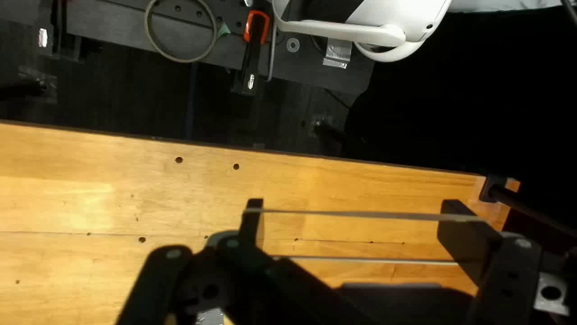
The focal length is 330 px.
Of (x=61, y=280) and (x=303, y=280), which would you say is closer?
(x=303, y=280)

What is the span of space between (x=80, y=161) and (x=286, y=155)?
273 mm

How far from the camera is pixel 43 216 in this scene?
0.433 metres

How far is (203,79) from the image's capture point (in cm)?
115.6

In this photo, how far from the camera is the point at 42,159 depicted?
41.1cm

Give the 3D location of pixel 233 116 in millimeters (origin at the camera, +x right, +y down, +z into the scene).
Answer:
(-209, -178, 1219)

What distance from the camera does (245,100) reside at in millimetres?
1214

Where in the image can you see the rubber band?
(356, 215)

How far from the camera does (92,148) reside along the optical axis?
0.422 metres

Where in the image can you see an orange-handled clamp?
(255, 40)

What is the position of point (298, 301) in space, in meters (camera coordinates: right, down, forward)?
(0.002, 0.033, 0.080)

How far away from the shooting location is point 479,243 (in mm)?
127

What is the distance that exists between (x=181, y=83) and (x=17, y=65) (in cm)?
47.4

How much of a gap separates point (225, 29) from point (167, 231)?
1.009ft

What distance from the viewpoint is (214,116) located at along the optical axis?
1201 millimetres

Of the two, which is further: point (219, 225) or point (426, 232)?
point (426, 232)

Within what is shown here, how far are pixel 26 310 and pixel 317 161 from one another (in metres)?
0.465

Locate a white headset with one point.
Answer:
(392,27)

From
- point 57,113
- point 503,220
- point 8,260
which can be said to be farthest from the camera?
point 57,113

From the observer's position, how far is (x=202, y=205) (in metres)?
0.483
